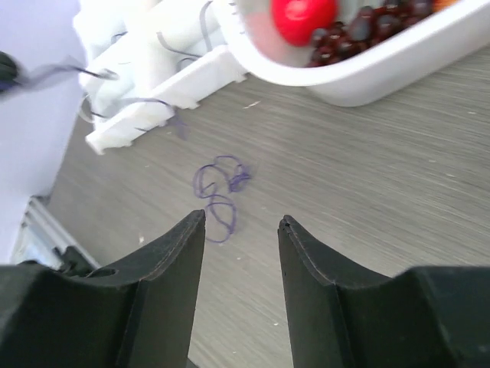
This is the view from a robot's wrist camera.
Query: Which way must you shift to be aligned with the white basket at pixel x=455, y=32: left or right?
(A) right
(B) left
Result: A
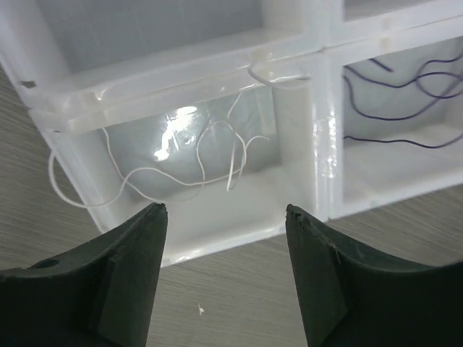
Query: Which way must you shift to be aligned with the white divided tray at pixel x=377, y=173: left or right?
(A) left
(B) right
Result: B
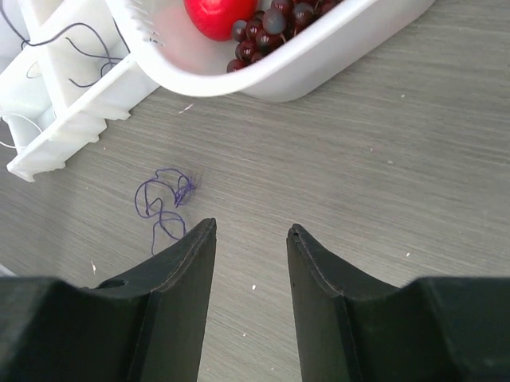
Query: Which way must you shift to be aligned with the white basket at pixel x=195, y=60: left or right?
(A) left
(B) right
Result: A
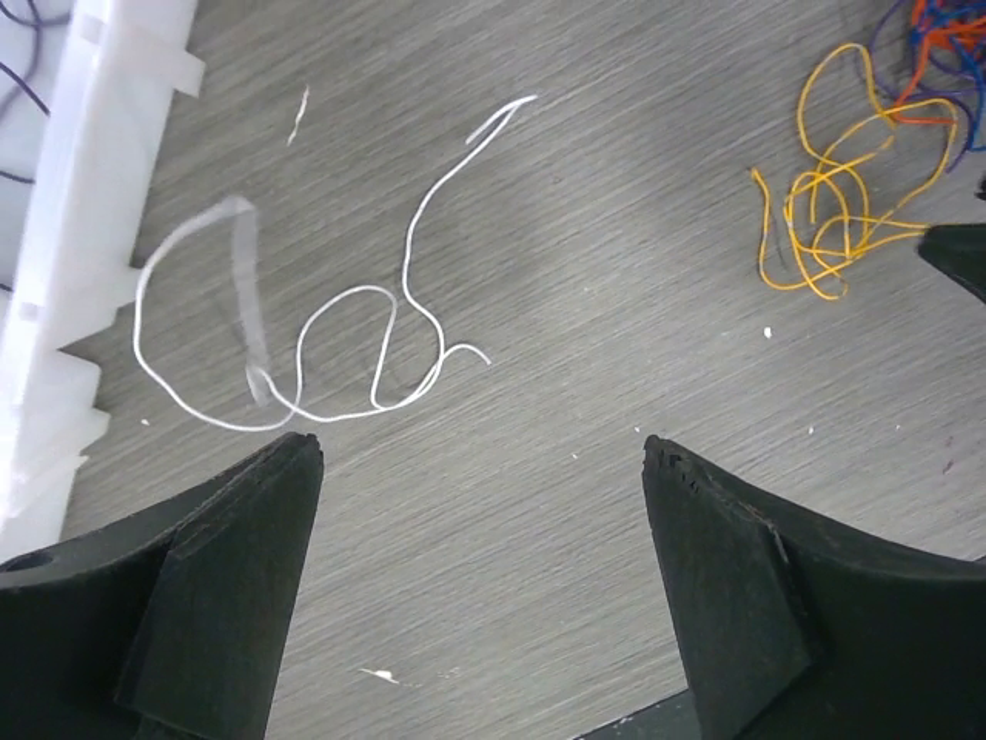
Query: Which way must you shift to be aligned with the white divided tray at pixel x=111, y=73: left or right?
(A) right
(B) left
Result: B
